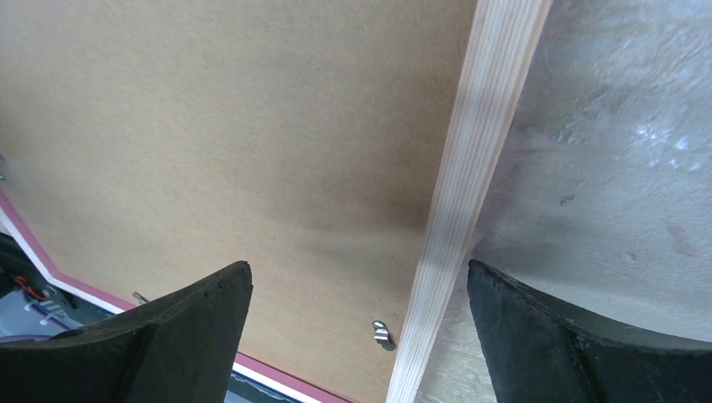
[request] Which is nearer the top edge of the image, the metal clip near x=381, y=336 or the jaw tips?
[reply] The jaw tips are closer to the top edge than the metal clip near x=381, y=336.
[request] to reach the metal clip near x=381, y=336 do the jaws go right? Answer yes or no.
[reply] yes
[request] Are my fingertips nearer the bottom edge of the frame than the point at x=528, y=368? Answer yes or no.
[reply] No.
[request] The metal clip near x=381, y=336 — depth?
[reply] The camera is 20.0 centimetres from the metal clip near x=381, y=336.
